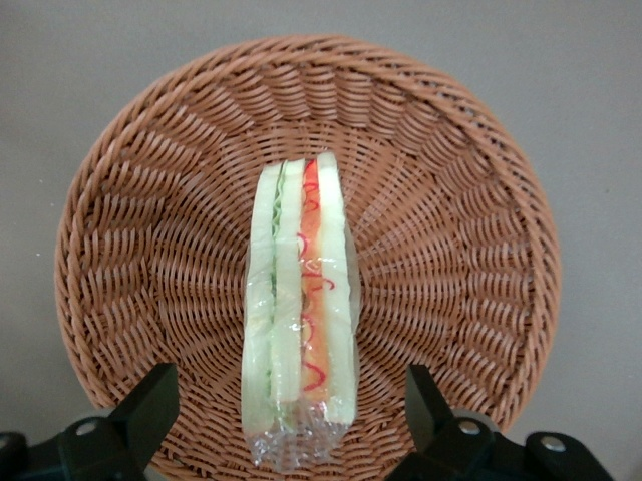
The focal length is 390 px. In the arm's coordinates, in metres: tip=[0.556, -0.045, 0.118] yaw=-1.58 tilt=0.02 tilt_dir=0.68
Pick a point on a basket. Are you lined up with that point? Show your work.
Basket: at (451, 252)
Where the gripper would land: (294, 370)
Gap right in the image ≈ 0.098 m
Gap up in the image ≈ 0.032 m
Image right, in the arm's axes = (cos(yaw), sin(yaw)) = (cos(-1.58), sin(-1.58)) = (-0.009, -1.000)
Image up, in the arm's axes = (-sin(yaw), cos(yaw)) = (1.000, -0.009)
Move = gap right × image right + gap up × image up = 0.098 × (-0.009, -1.000) + 0.032 × (1.000, -0.009) = (0.031, -0.098) m
Goal = tip + move = (0.556, -0.045) + (0.031, -0.098) = (0.587, -0.143) m
Distance to move = √(0.031² + (-0.098)²) = 0.103 m
Lined up (within 0.02 m)? 0.103 ≥ 0.02, so no
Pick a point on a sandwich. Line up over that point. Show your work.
Sandwich: at (301, 312)
Where the gripper would land: (294, 370)
Gap right in the image ≈ 0.003 m
Gap up in the image ≈ 0.022 m
Image right, in the arm's axes = (cos(yaw), sin(yaw)) = (cos(-1.58), sin(-1.58)) = (-0.009, -1.000)
Image up, in the arm's axes = (-sin(yaw), cos(yaw)) = (1.000, -0.009)
Move = gap right × image right + gap up × image up = 0.003 × (-0.009, -1.000) + 0.022 × (1.000, -0.009) = (0.022, -0.003) m
Goal = tip + move = (0.556, -0.045) + (0.022, -0.003) = (0.578, -0.048) m
Distance to move = √(0.022² + (-0.003)²) = 0.022 m
Lined up before the move (within 0.02 m)? 0.022 ≥ 0.02, so no
